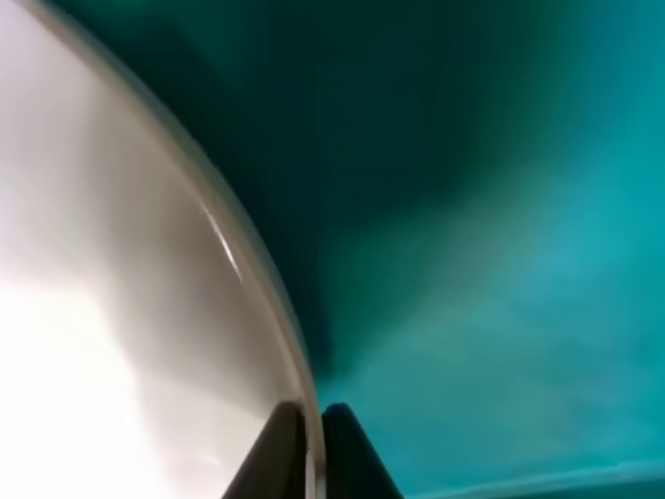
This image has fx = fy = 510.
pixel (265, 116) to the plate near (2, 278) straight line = 0.08 meters.
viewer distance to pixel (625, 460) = 0.11 meters.
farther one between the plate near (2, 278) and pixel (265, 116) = The plate near (2, 278).
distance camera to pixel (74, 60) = 0.09 meters.
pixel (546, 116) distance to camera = 0.08 meters.
